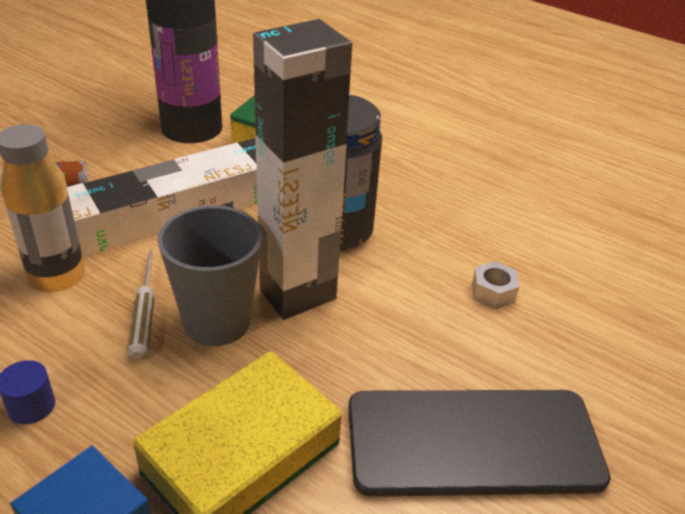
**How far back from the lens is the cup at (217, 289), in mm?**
488 millimeters

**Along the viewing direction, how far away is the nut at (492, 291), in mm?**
567 millimeters

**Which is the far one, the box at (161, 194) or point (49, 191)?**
the box at (161, 194)

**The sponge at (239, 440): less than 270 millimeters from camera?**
no

